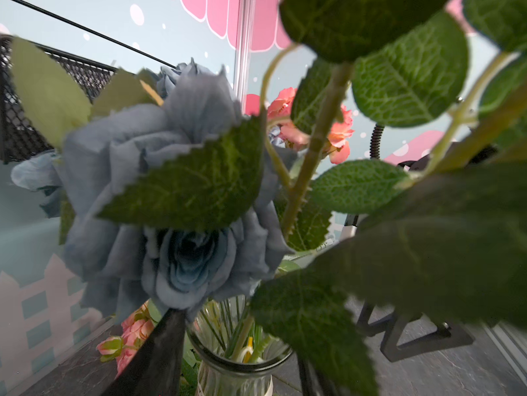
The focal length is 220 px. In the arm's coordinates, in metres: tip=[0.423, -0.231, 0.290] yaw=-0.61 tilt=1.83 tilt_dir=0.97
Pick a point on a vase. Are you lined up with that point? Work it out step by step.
Vase: at (233, 376)
Where the gripper would land if it went straight down: (237, 317)
Offset right in the image ≈ 0.001 m
Offset up in the image ≈ 0.047 m, ignoring height (the point only appears below the landing spot because of the viewpoint)
Image right, in the arm's axes = (cos(yaw), sin(yaw)) = (cos(-0.61), sin(-0.61)) = (0.820, -0.573)
Image up, in the arm's axes = (-sin(yaw), cos(yaw)) = (0.573, 0.820)
Move = offset right × image right + offset up × image up = 0.001 × (0.820, -0.573) + 0.047 × (0.573, 0.820) = (0.028, 0.038) m
New position = tip + move = (0.423, -0.231) + (0.028, 0.038) = (0.451, -0.193) m
Distance to move = √(0.028² + 0.038²) = 0.047 m
Lined up (within 0.02 m)? 0.047 ≥ 0.02, so no
